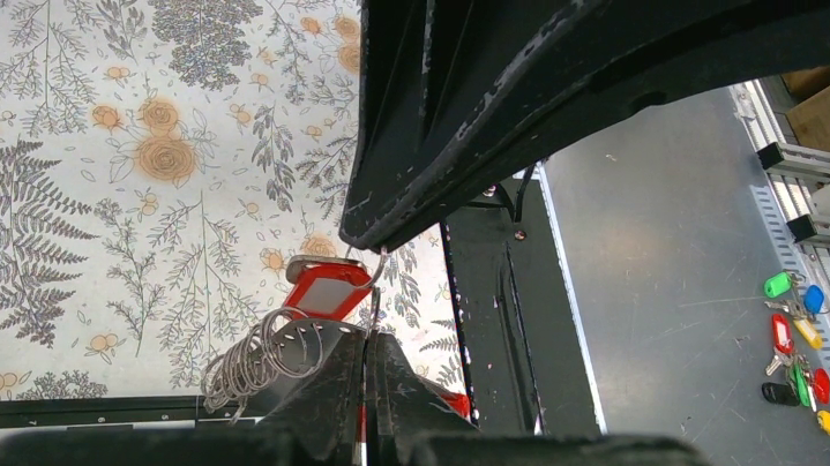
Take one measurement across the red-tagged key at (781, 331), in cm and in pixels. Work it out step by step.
Actual size ≈ 4.6 cm
Edges: (779, 314), (785, 353)
Size in the image = sqrt((785 - 779)^2 + (353 - 314)^2) = 39 px
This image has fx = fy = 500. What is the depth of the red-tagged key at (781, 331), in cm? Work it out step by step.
Depth = focal length * actual size / size in the image = 500 * 4.6 / 39 = 59.0 cm
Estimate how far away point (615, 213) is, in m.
0.538
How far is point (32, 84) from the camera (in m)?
0.377
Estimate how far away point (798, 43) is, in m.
0.085
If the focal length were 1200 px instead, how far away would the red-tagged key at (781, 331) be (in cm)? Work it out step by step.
Depth = focal length * actual size / size in the image = 1200 * 4.6 / 39 = 141.5 cm
